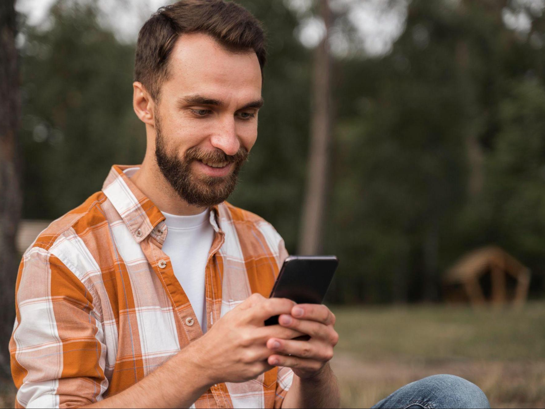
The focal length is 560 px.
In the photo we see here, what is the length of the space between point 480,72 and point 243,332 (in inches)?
790

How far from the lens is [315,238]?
13324 mm

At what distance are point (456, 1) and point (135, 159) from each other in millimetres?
10435

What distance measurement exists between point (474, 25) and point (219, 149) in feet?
50.1

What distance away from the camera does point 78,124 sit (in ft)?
59.0

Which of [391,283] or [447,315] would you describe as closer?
[447,315]

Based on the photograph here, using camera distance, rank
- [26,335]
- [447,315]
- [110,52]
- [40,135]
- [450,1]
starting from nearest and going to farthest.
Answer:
[26,335], [110,52], [447,315], [450,1], [40,135]

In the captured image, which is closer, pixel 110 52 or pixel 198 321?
pixel 198 321

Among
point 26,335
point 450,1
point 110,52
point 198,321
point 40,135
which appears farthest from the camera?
point 40,135

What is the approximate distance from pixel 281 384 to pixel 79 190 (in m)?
18.5

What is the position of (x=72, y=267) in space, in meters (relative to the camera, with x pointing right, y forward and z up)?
(-0.61, 1.69, -0.19)

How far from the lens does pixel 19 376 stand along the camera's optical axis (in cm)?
162

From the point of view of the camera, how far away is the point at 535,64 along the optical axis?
762 centimetres

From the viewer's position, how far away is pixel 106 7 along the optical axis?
5.22 meters

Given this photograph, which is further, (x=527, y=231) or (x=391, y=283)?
(x=391, y=283)

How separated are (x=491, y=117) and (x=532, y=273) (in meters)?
5.78

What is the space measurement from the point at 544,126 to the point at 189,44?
466 centimetres

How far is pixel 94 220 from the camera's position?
6.16ft

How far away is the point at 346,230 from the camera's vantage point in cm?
2164

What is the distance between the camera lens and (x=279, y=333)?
142 cm

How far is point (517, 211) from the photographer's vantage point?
9.40 meters

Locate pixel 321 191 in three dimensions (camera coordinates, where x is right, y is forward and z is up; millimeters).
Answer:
(1169, 13206, 298)

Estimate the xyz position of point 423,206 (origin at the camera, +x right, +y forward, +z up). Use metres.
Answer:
(5.67, 20.91, -0.08)
